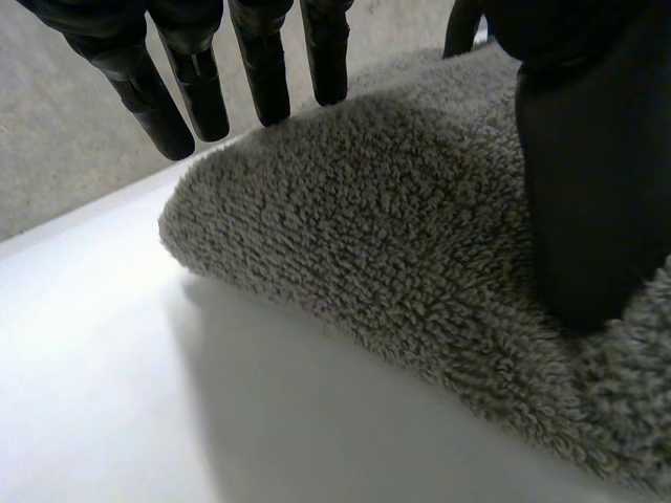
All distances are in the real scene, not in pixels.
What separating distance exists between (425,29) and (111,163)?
60.4 centimetres

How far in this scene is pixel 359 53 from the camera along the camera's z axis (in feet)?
2.37

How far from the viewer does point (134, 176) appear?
0.59 meters

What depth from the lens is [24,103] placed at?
51.3 centimetres

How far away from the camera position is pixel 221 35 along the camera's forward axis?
0.60m

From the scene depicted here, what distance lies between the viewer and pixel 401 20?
745mm

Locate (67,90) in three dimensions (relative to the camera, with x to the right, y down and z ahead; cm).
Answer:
(-35.0, -21.4, 53.0)

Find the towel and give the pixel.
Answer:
(398,262)

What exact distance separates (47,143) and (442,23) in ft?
2.32

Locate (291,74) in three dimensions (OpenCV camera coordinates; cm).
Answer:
(-7.3, -29.5, 67.1)

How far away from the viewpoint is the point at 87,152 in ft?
1.83

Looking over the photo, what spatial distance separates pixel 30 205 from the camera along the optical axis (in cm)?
54.3

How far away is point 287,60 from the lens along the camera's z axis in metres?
0.66
